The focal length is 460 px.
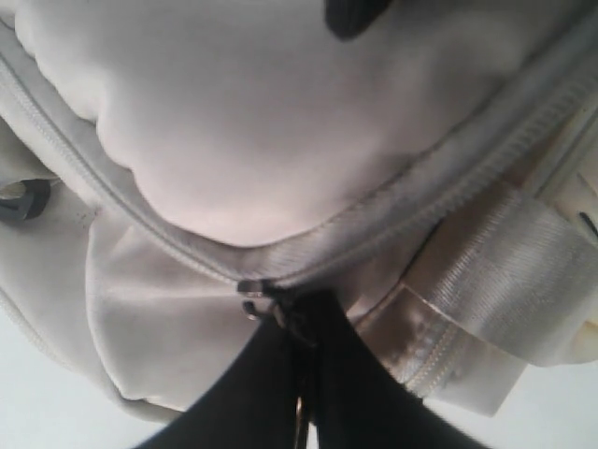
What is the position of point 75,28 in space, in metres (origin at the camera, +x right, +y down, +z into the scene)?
(-0.052, -0.041, 0.109)

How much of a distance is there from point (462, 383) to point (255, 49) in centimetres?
10.0

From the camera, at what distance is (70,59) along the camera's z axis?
4.36 inches

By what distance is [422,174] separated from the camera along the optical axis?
9.6 cm

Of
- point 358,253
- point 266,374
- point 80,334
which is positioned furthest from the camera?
point 80,334

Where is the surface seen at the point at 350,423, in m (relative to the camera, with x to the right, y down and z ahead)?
(0.007, 0.030, 0.065)

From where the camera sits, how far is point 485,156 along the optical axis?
9.4 centimetres

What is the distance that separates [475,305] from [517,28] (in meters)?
0.06

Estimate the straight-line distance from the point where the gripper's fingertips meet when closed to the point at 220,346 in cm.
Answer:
2.5

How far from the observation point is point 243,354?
8.6cm

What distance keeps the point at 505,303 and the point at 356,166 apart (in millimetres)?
51

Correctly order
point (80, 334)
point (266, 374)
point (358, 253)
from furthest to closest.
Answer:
point (80, 334) → point (358, 253) → point (266, 374)

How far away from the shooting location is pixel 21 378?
426mm

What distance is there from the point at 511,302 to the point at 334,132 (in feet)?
0.20

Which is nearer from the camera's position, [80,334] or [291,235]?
[291,235]

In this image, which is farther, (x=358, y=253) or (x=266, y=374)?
(x=358, y=253)

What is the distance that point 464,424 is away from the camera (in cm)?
27.1

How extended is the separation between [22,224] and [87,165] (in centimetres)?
5.9

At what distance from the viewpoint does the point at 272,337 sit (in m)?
0.09

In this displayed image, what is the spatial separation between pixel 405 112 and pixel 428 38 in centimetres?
1.5

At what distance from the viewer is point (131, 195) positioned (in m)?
0.12

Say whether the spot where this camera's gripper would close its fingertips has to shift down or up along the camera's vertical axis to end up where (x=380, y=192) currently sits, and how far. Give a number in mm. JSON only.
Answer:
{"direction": "up", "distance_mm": 34}

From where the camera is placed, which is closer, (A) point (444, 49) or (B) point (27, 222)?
(A) point (444, 49)

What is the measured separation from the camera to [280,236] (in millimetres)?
104

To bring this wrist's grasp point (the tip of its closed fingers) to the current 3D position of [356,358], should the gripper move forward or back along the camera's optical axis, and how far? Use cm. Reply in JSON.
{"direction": "back", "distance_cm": 3.6}

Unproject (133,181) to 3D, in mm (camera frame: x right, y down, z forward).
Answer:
(-41, -6, 116)

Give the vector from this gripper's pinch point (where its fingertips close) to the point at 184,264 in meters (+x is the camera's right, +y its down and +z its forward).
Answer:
(-0.032, -0.016, 0.002)
